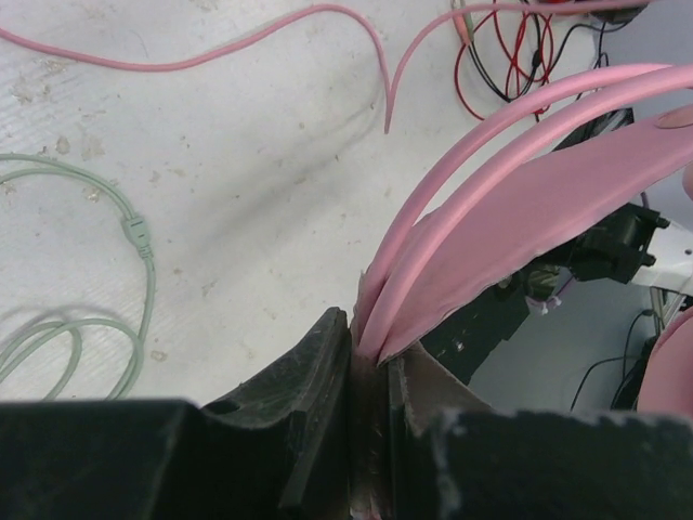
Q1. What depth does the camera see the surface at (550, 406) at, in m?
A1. approximately 0.691 metres

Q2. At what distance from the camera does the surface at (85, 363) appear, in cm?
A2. approximately 32.7 centimetres

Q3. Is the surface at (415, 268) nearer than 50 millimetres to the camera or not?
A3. no

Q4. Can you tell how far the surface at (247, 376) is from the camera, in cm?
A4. approximately 39.7 centimetres

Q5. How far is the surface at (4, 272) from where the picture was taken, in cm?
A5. approximately 29.6 centimetres

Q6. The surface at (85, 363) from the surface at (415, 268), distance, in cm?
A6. approximately 29.9 centimetres

